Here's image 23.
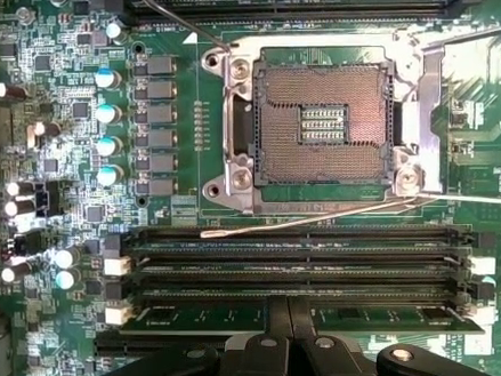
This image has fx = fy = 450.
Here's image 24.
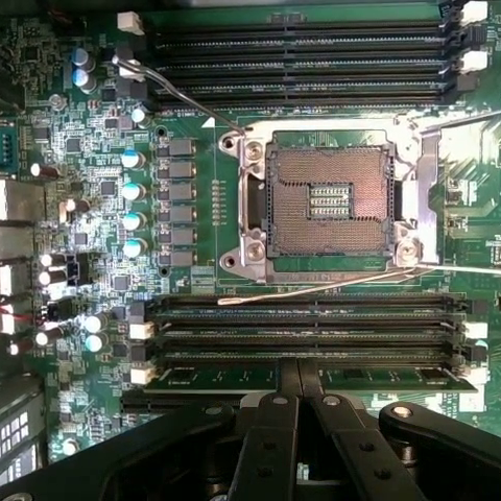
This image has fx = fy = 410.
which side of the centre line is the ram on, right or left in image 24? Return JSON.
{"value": "right"}
